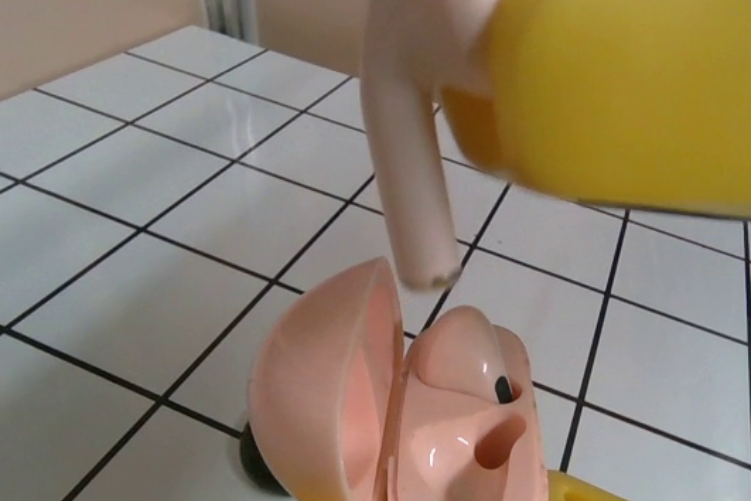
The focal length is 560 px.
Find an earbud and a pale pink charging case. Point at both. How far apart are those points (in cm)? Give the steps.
Earbud: at (460, 355), depth ≈ 8.5 cm
Pale pink charging case: at (357, 436), depth ≈ 7.1 cm
Offset in the image plane ≈ 1.6 cm
Depth offset = 8.5 − 7.1 = 1.4 cm
Distance = √(offset in the image plane² + depth offset²) = √(1.6² + 1.4²) = 2.1 cm
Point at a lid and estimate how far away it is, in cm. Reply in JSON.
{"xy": [328, 365], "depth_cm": 6.5}
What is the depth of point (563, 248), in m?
0.42
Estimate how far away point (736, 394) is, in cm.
34.2
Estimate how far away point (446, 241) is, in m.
0.05
